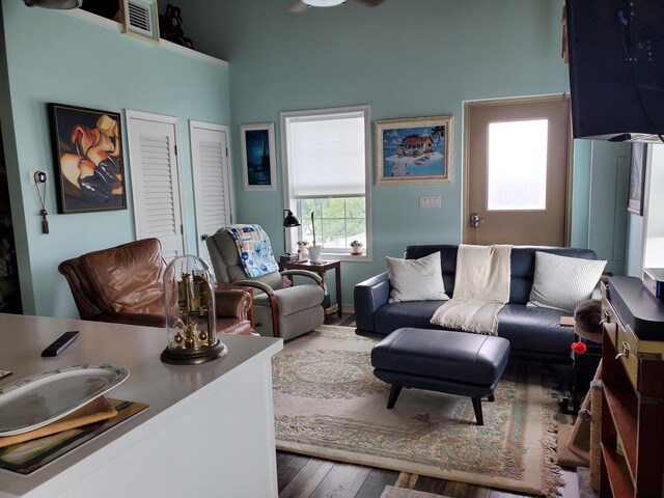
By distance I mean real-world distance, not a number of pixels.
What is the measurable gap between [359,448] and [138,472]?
173 cm

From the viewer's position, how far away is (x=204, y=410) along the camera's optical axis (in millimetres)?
1240

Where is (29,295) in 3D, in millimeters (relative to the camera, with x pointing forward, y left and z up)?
(3621, 2142, -327)

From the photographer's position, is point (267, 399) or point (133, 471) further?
point (267, 399)

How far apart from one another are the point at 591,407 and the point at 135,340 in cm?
175

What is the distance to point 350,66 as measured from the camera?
5.18m

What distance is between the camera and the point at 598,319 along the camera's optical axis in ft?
7.77

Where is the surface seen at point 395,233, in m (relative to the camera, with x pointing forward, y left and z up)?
(5.23, -0.65, 0.15)

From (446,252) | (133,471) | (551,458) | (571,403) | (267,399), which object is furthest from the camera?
(446,252)

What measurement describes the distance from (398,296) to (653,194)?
1.87 m

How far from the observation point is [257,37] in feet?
18.1

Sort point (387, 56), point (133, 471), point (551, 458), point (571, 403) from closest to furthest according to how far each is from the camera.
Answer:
point (133, 471) < point (551, 458) < point (571, 403) < point (387, 56)

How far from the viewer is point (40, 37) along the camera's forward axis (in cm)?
362

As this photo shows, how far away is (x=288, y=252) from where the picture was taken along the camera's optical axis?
5.69 metres

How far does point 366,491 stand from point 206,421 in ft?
4.24

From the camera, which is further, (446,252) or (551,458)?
(446,252)

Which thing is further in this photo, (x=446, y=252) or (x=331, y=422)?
(x=446, y=252)

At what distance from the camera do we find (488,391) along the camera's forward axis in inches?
107

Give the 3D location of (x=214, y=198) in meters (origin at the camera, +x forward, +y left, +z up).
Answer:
(5.51, 1.27, 0.54)

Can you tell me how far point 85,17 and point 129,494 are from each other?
3959mm

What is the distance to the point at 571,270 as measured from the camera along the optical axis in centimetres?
369

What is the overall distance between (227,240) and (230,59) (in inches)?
88.7

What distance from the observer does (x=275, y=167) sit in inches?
221
